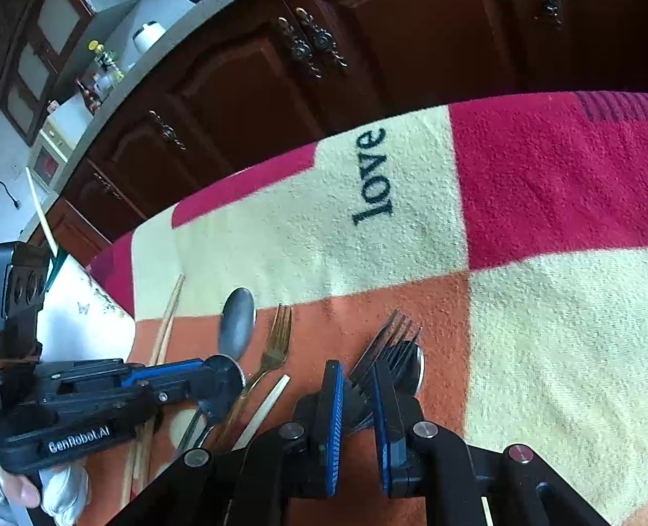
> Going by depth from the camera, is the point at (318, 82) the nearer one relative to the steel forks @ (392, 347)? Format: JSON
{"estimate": false}
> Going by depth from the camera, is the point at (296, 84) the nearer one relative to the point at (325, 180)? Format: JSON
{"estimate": false}
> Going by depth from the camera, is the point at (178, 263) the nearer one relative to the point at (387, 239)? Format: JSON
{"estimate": false}
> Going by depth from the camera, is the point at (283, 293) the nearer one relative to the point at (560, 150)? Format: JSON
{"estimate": false}
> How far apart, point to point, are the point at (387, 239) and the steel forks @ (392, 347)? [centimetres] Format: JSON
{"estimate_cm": 5.9}
